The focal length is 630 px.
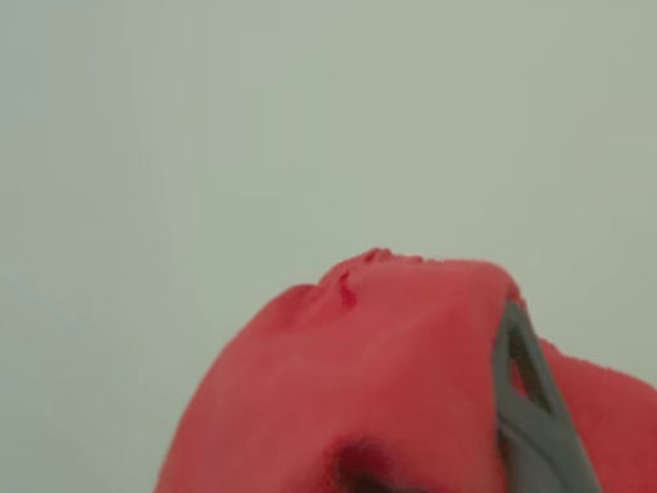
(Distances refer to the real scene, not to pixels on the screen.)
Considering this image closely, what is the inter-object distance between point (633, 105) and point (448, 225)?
172mm

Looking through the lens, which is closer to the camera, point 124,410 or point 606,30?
point 606,30

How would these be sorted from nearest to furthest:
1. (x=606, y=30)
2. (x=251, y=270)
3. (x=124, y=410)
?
(x=606, y=30)
(x=251, y=270)
(x=124, y=410)

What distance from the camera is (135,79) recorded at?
1.982 feet

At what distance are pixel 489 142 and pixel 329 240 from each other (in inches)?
6.59

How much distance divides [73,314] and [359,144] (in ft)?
1.240

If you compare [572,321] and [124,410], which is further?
[124,410]

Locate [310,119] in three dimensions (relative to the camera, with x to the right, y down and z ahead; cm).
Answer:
(-1.4, -10.5, 55.1)

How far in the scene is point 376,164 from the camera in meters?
0.539

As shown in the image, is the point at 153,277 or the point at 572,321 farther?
the point at 153,277

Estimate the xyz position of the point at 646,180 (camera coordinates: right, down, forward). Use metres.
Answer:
(0.241, -0.052, 0.457)

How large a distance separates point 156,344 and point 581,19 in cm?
50.7

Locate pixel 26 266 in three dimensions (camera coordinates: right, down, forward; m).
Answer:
(-0.313, 0.023, 0.722)

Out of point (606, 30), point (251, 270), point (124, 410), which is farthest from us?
point (124, 410)

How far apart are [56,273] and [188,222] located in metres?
0.177

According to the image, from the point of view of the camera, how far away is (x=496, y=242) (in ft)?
1.694

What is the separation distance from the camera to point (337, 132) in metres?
0.545

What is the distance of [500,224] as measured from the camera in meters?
0.511

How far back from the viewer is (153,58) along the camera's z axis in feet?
1.936

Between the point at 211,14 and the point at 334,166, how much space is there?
0.515 feet

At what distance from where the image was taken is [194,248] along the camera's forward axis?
635 mm

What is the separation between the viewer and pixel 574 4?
1.457 ft

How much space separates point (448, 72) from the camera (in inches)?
19.44
